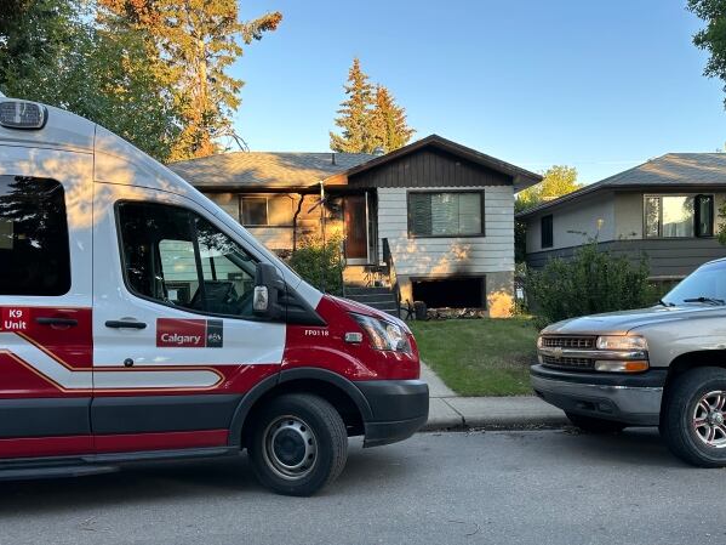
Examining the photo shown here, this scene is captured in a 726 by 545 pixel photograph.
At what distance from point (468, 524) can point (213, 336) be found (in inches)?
85.1

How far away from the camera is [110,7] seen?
35.8m

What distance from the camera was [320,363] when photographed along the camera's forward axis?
4830 millimetres

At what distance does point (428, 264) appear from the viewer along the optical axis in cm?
1835

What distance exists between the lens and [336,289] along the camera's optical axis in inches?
665

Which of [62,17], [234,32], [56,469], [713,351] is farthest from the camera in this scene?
[234,32]

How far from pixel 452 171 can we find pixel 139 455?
14.8 meters

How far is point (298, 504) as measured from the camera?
4735mm

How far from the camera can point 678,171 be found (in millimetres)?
19858

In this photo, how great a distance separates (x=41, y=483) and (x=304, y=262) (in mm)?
12038

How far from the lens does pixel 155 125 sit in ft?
43.8

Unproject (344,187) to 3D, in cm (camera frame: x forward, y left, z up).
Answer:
(1845, 50, 237)

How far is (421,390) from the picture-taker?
5109mm

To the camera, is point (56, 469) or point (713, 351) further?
point (713, 351)

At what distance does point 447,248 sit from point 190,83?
25.6m

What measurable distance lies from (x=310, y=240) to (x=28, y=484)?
44.6ft

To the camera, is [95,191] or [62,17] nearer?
[95,191]

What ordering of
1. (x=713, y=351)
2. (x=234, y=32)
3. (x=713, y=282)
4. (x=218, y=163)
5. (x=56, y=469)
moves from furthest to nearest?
(x=234, y=32)
(x=218, y=163)
(x=713, y=282)
(x=713, y=351)
(x=56, y=469)

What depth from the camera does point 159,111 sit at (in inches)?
527

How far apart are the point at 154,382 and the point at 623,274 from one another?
23.3 ft

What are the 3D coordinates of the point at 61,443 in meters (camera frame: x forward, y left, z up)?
(4.54, 2.03, -1.15)

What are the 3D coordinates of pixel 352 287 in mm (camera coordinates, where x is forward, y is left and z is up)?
(17285, 277, -381)
